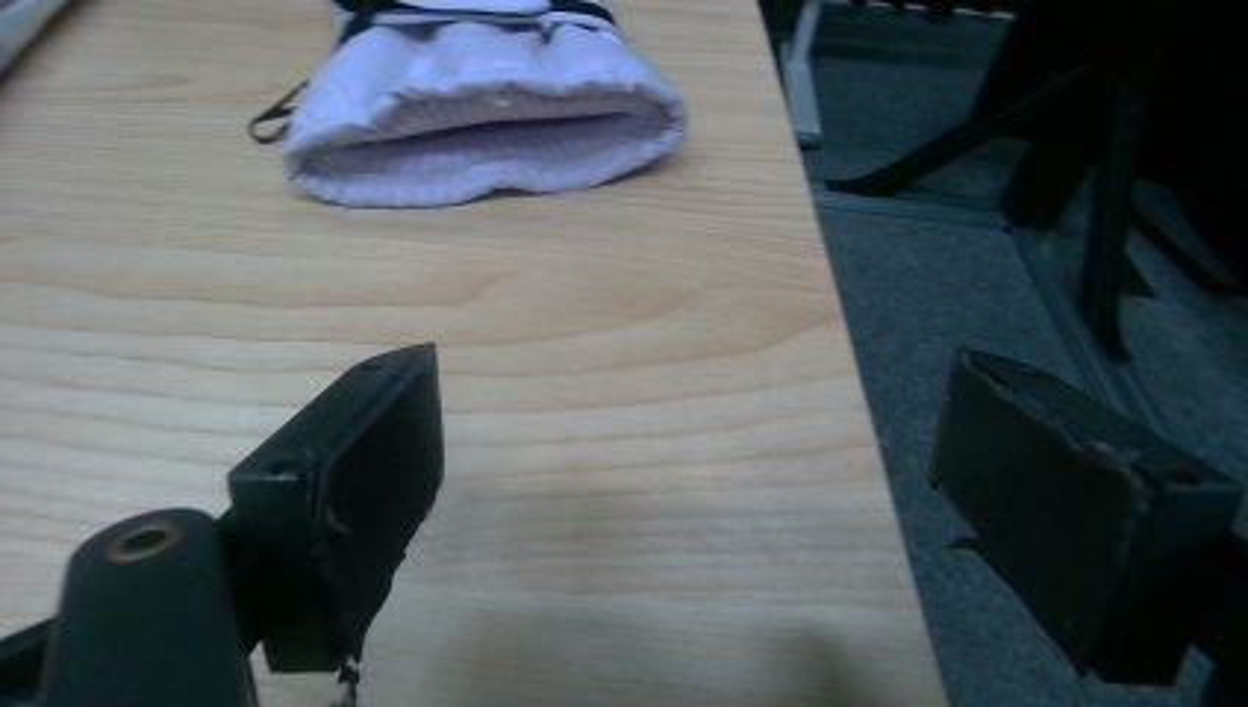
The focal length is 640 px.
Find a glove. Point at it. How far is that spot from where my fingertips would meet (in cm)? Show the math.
Where the fingertips would meet: pixel (673, 390), depth: about 11.2 cm
Glove: pixel (478, 95), depth: about 17.5 cm
Ahead = object depth - fingertip depth = 17.5 - 11.2 = 6.3 cm
Right of the fingertips: about -4.8 cm
Down from the fingertips: about -7.7 cm
Straight-line distance = sqrt(ahead^2 + right^2 + down^2) = sqrt(6.3^2 + (-4.8)^2 + (-7.7)^2) = 11.0 cm
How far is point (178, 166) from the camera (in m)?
0.20
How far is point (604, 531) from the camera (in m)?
0.13
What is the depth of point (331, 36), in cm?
26.9
